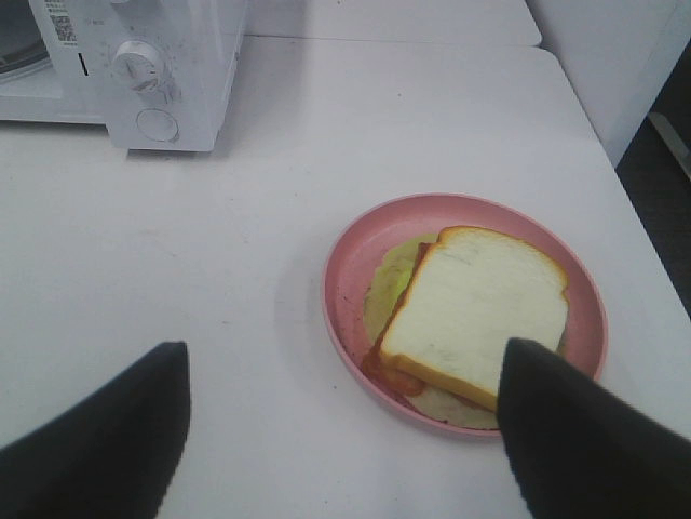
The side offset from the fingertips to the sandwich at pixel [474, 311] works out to 9.2 centimeters to the right.
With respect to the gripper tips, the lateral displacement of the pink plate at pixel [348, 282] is 0.8 centimeters to the right.
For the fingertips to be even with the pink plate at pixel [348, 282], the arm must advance 28.2 centimeters.
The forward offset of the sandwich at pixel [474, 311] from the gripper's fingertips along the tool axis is 22.2 centimeters.
